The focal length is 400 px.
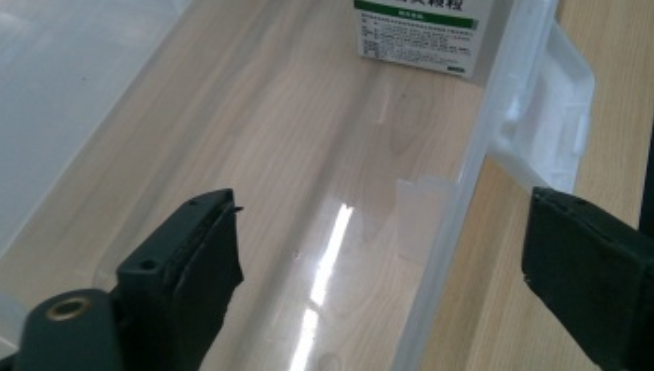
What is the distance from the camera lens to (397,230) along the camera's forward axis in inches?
8.59

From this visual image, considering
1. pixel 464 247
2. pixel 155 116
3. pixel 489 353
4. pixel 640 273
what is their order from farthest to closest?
pixel 155 116 > pixel 464 247 > pixel 489 353 > pixel 640 273

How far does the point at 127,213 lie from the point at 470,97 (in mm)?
223

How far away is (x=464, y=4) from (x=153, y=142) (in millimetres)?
207

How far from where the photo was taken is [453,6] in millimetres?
210

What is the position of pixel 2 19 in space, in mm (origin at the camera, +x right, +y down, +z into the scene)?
(-251, -129, 317)

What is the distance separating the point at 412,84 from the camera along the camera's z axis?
258 millimetres

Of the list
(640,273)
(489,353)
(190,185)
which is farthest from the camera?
(190,185)

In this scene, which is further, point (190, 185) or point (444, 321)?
point (190, 185)

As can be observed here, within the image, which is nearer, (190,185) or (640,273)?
(640,273)

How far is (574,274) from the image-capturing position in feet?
0.26

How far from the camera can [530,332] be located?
187 mm

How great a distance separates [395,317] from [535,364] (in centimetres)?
6.6

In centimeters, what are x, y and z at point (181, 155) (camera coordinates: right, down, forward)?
(-9.4, -1.9, 26.2)

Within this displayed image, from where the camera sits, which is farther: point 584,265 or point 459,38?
point 459,38

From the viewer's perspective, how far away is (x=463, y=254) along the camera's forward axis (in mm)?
207

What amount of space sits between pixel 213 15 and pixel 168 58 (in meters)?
0.05

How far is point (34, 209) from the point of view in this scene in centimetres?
26.2

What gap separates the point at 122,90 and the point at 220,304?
0.851 ft

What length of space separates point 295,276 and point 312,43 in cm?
16.6

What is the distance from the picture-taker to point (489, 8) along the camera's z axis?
0.671 ft

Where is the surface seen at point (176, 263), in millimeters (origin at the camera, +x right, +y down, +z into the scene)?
(-26, 14, 71)

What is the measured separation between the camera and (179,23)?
318 mm
